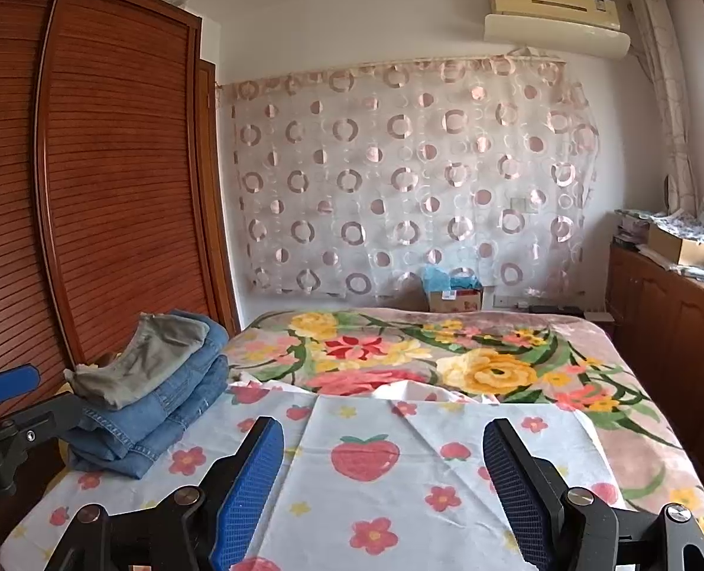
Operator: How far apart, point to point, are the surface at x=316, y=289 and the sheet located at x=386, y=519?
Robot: 2134 millimetres
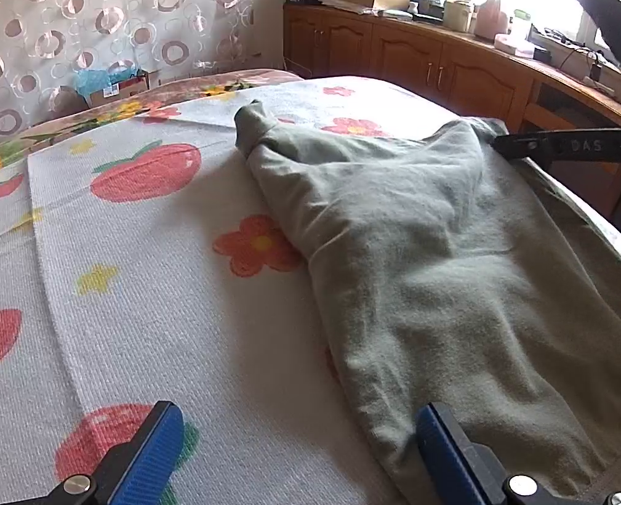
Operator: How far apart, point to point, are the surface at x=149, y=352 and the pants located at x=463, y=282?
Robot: 133 millimetres
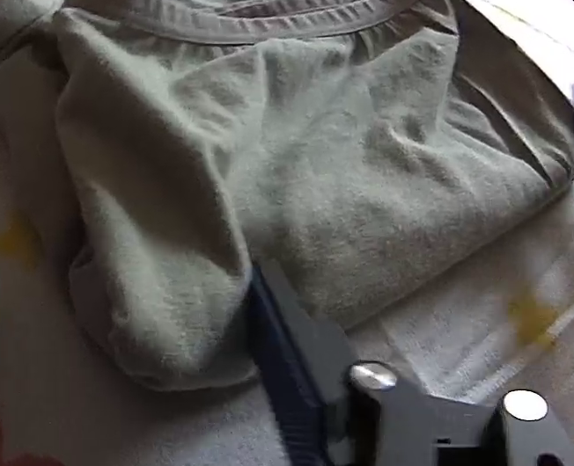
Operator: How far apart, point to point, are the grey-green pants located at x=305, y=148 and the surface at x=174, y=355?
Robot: 70 millimetres
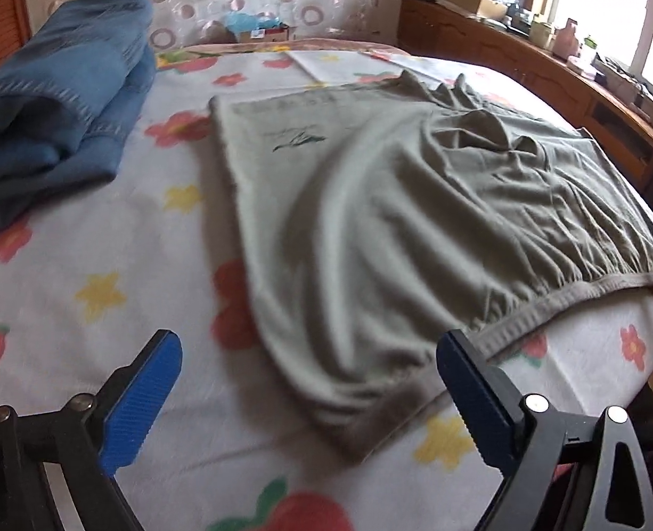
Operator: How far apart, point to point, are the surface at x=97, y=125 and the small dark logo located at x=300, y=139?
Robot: 146 millimetres
